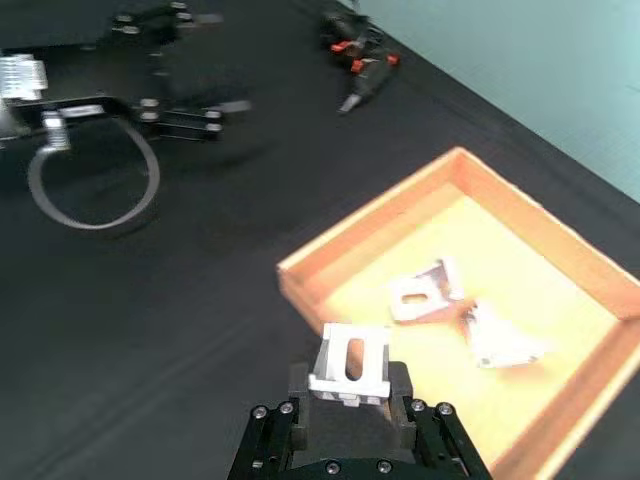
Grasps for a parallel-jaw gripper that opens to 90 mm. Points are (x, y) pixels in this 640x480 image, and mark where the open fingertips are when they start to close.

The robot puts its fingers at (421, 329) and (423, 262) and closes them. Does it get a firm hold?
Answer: Yes

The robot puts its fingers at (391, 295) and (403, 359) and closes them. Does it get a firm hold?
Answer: No

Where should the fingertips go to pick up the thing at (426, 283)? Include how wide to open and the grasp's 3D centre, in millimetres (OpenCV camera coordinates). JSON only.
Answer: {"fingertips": [[421, 248], [437, 347]], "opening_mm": 81, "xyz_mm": [83, 40, 297]}

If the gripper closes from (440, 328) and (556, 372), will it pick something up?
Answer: No

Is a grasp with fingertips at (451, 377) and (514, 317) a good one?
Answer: Yes

